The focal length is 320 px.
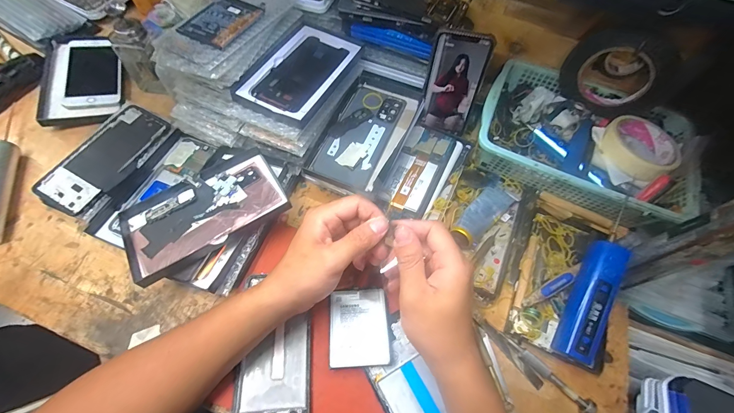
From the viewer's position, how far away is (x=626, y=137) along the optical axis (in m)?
0.459

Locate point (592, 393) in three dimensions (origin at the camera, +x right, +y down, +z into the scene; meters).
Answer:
(0.240, 0.199, 0.344)

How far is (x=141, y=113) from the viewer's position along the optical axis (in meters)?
0.447

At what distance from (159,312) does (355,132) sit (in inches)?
12.26

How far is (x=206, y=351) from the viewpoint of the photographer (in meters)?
0.281

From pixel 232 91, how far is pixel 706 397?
58.3 centimetres

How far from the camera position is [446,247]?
0.281m

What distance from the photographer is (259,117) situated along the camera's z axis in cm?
38.3

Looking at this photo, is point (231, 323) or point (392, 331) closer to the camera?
point (231, 323)

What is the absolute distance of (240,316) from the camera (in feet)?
0.929

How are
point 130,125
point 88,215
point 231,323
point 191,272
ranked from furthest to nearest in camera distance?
1. point 130,125
2. point 88,215
3. point 191,272
4. point 231,323

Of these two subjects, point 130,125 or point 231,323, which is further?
point 130,125

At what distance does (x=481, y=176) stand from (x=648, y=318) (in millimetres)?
335

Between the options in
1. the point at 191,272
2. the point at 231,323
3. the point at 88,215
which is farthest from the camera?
the point at 88,215

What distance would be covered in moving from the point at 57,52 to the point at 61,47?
0.011m

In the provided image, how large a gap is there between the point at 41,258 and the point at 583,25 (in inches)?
28.56

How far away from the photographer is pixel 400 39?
44.7 centimetres

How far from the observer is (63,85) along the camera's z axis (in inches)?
19.29

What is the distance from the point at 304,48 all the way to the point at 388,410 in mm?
446

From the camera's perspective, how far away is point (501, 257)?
1.353 feet

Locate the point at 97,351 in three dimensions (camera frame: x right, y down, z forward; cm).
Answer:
(-28.2, 15.2, 33.5)

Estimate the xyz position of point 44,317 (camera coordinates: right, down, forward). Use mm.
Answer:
(-349, 119, 346)

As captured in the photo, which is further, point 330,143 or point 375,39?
point 375,39
